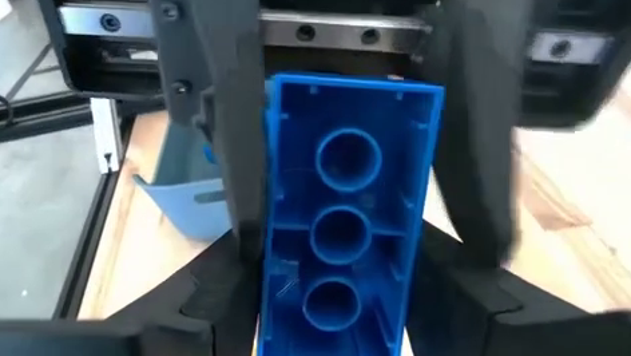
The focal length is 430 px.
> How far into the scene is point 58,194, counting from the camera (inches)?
Close to 69.3in.
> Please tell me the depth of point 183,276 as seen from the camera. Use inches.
About 2.8in.
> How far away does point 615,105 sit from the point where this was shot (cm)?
Looks like 43.7cm.
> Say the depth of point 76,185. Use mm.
Estimated at 1790mm.
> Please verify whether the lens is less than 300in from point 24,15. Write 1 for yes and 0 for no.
1
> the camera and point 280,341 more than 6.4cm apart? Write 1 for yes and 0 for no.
1
